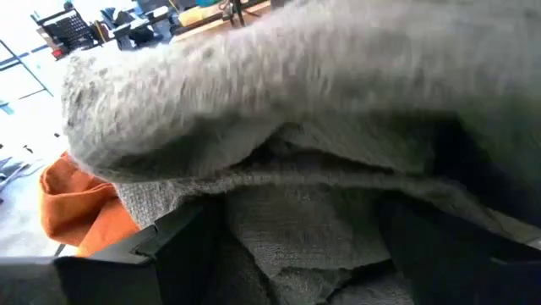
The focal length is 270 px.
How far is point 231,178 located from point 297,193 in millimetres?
23

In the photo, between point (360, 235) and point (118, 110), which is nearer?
point (118, 110)

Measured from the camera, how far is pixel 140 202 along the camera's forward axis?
0.298ft

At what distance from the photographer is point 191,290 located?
0.253ft

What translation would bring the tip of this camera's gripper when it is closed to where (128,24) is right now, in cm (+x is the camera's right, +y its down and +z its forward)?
(-126.4, -115.3, 223.4)

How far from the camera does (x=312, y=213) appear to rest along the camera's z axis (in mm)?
94

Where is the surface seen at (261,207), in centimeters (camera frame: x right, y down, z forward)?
(-0.4, 1.8, 9.6)

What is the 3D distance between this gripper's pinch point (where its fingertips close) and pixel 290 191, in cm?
1.9

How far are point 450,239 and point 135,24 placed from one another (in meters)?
2.826

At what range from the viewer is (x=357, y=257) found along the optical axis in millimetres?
96

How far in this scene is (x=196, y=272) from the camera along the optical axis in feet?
0.263

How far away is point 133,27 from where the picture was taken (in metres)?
2.333

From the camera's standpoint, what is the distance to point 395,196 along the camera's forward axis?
96mm

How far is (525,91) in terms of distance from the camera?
0.055m

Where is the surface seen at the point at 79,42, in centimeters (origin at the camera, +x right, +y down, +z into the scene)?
(-166.6, -97.0, 233.3)

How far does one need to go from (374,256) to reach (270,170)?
0.051 meters

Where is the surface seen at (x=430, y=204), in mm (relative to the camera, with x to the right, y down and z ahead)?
(50, 16, 87)

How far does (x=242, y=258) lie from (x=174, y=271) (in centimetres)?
3.6

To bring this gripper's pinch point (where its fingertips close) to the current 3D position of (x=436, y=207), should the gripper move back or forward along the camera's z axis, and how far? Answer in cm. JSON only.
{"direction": "back", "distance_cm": 2.4}

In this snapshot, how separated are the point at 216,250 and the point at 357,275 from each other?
0.054 metres

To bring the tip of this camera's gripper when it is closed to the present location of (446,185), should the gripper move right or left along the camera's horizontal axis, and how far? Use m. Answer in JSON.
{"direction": "right", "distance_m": 0.042}

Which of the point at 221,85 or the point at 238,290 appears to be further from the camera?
the point at 238,290

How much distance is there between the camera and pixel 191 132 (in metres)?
0.070

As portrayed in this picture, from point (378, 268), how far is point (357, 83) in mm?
76

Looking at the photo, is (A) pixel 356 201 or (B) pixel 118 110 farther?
(A) pixel 356 201
